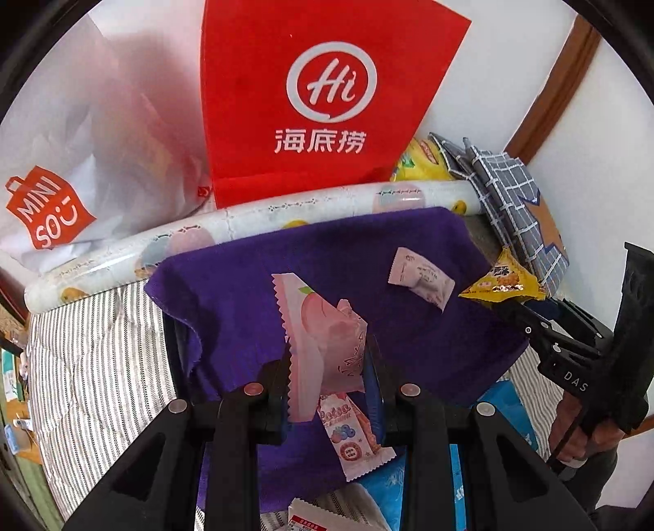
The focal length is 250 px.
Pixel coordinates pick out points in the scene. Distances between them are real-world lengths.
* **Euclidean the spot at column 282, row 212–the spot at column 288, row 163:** 6.1 centimeters
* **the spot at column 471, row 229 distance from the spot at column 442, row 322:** 20.1 centimeters
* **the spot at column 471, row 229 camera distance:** 35.6 centimeters
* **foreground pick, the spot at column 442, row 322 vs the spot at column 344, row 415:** The spot at column 344, row 415
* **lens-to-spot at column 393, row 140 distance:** 25.0 centimeters
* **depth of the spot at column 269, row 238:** 22.0 centimeters
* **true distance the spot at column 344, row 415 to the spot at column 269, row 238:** 15.9 centimeters
